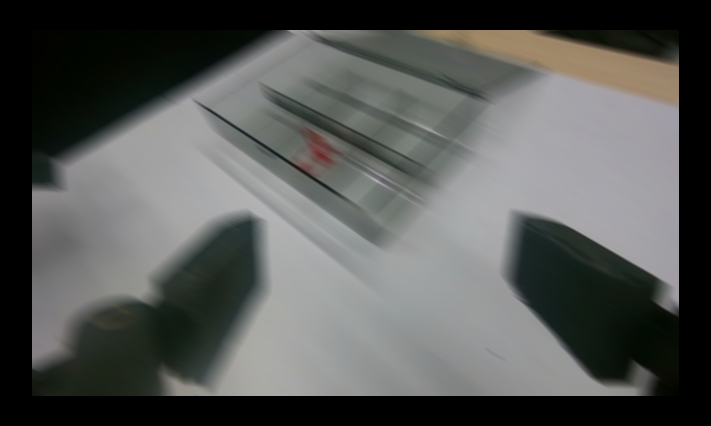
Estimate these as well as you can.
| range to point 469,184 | 23.3 centimetres |
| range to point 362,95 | 30.8 centimetres |
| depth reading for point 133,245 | 24.3 centimetres |
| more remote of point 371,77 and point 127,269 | point 371,77 |
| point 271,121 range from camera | 30.5 centimetres |
